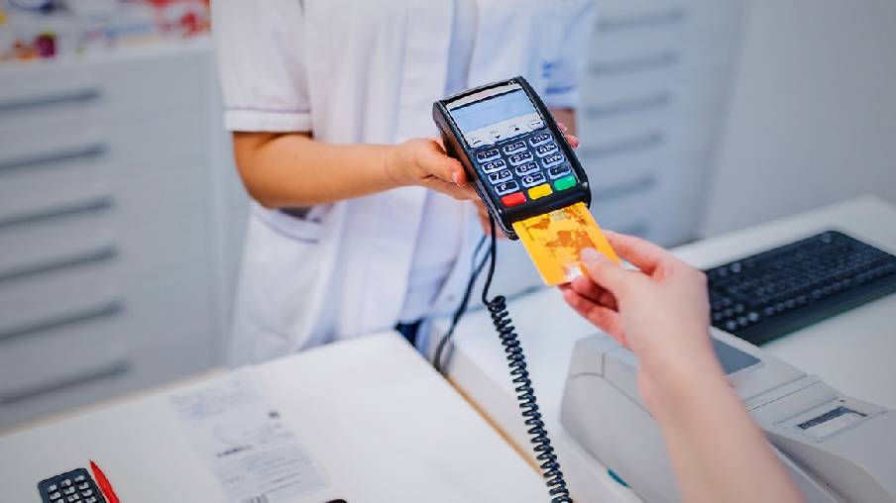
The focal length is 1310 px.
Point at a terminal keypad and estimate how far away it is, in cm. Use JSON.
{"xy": [525, 167], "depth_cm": 94.8}
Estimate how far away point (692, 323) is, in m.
0.81
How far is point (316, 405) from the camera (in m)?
1.09
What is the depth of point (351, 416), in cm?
107.2
